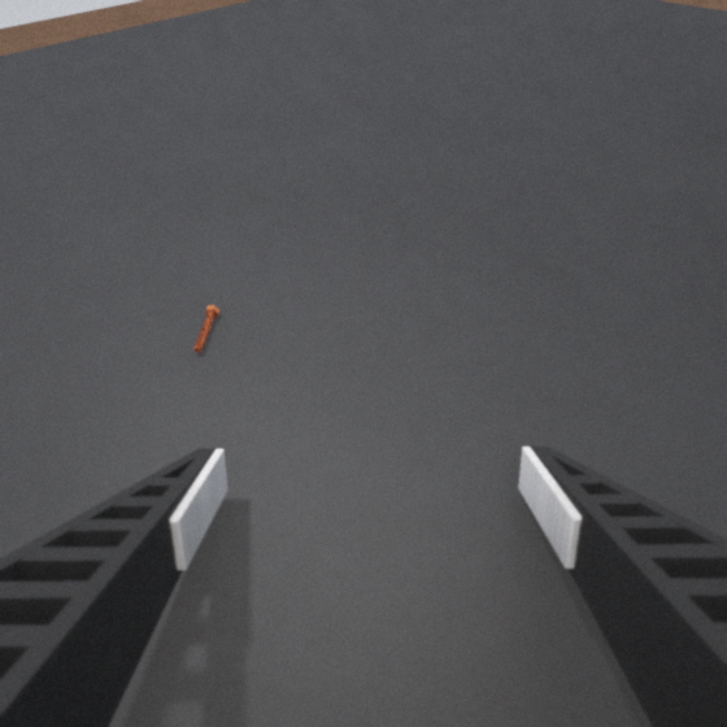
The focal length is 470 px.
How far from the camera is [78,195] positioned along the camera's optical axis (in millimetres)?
259

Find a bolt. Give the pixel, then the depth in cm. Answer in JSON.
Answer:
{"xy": [205, 329], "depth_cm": 17.7}

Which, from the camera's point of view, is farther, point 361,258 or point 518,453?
point 361,258

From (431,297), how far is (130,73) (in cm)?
37.6

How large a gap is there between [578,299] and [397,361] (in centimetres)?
7.8

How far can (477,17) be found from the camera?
1.506ft

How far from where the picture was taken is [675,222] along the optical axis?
0.704ft

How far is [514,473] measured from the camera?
13.6cm

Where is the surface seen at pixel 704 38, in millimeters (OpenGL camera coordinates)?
(280, 267, -384)

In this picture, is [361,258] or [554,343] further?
[361,258]

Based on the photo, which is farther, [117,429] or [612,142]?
[612,142]

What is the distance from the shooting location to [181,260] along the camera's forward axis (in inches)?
8.41

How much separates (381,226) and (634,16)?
0.413m

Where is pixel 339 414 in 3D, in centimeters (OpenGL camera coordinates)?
(-0.8, -1.7, -15.2)

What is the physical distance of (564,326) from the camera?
0.174m

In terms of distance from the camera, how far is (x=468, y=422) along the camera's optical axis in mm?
148

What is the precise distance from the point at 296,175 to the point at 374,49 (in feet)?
0.741

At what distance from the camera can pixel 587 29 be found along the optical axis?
416 millimetres
